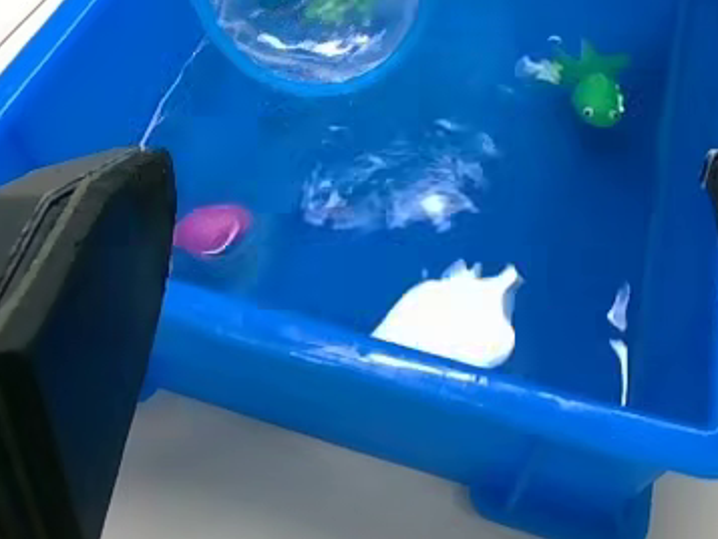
- I'm checking: pixel <481, 340> further than 60 cm from the camera?
- no
- Estimate the true distance between pixel <51, 403> and pixel <83, 537>. (Unit: cm)
- about 1.5 cm
- Work out how far pixel <624, 53> is from pixel <155, 282>. (Unit: cm)
- about 25.3 cm
- Which is more close to camera, pixel <51, 403> or pixel <638, 169>?
- pixel <51, 403>
- Tell me the distance from the viewpoint to pixel <155, 282>. (Unit: cm)
- about 9.0 cm
